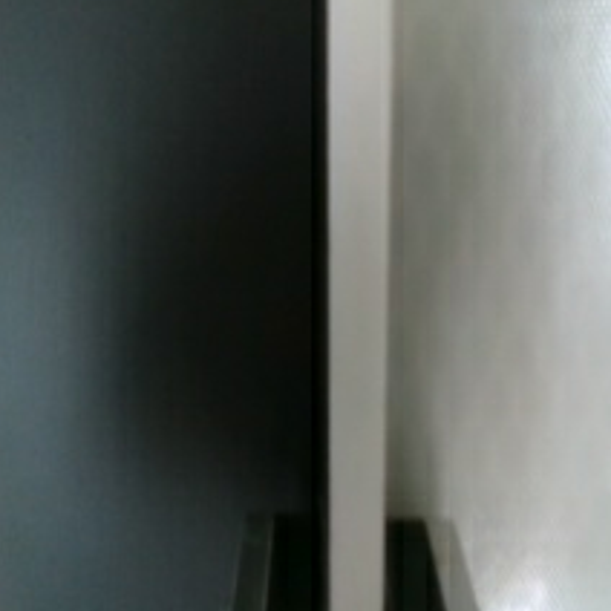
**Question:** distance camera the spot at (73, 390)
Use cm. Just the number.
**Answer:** 9.4

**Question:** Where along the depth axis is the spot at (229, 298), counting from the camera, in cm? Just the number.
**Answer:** 8.9

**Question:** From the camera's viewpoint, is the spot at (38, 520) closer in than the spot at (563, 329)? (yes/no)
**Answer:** no

